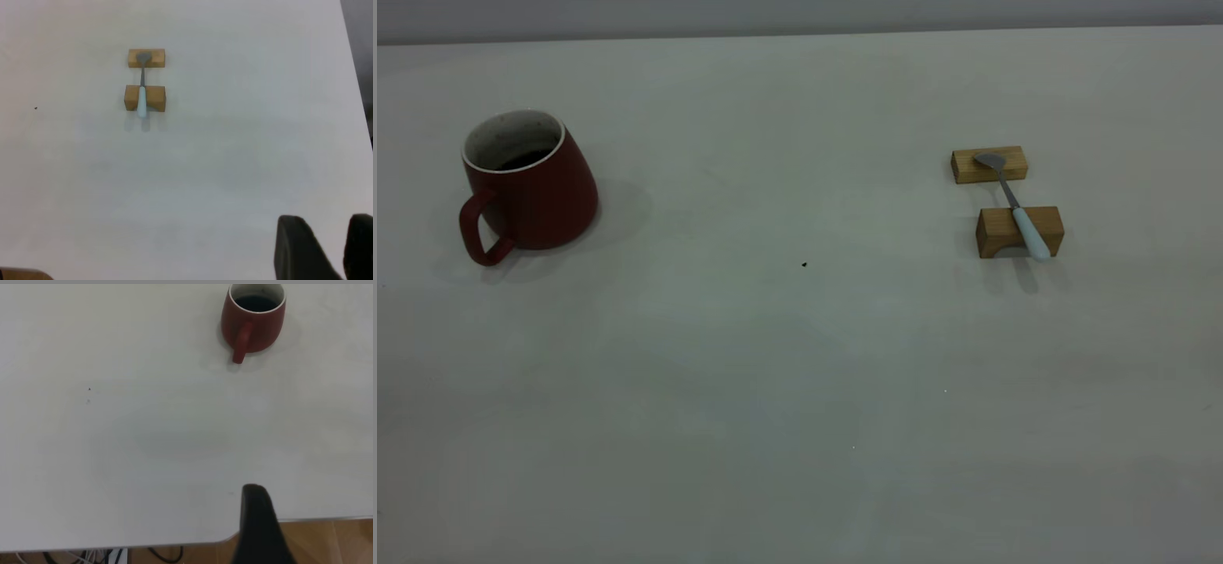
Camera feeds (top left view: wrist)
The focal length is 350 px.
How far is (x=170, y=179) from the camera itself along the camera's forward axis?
49.6cm

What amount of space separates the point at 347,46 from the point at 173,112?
0.327m

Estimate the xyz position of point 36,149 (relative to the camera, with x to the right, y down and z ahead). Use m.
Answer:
(-0.214, 0.009, 0.521)

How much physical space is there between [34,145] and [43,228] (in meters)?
0.129

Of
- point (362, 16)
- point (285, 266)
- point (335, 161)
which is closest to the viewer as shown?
point (285, 266)

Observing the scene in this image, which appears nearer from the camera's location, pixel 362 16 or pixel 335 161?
pixel 335 161

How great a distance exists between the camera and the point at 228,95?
56.5 centimetres

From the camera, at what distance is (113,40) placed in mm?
623

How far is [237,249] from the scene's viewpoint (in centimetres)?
45.0

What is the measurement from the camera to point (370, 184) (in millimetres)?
493

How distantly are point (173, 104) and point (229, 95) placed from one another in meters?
0.090

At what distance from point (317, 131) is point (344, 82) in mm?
109

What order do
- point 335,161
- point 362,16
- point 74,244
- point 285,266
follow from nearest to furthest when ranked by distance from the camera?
1. point 285,266
2. point 74,244
3. point 335,161
4. point 362,16

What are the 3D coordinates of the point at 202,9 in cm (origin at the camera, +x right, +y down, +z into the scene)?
(3.4, -24.6, 65.9)

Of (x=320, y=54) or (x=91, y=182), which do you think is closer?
(x=91, y=182)

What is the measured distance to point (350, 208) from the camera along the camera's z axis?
1.562 feet

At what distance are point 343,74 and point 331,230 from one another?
0.267m

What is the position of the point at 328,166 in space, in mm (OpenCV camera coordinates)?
(205, 33, 505)

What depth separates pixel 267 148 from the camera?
1.705ft

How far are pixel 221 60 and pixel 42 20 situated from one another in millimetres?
333

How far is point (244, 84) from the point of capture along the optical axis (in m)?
0.576

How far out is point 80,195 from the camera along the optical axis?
486 mm

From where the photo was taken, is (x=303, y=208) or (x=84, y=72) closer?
(x=303, y=208)
